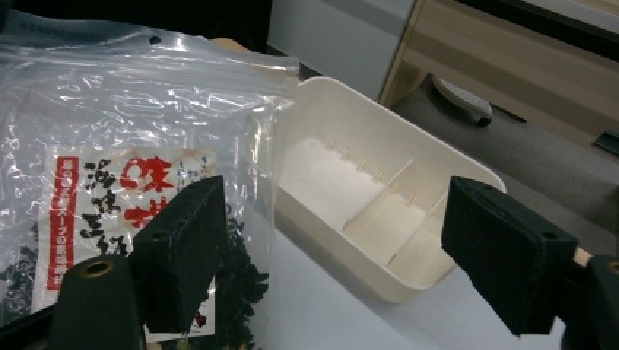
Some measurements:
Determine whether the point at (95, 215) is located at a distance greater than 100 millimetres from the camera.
Yes.
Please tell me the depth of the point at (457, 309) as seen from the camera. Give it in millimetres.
Approx. 295 millimetres.
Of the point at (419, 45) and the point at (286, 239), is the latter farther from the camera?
No.
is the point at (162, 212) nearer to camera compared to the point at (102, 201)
Yes.
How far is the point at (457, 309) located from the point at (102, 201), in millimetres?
Approx. 305 millimetres.
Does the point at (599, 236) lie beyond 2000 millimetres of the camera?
No.
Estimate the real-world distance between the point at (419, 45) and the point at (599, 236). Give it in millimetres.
Approx. 1052 millimetres.
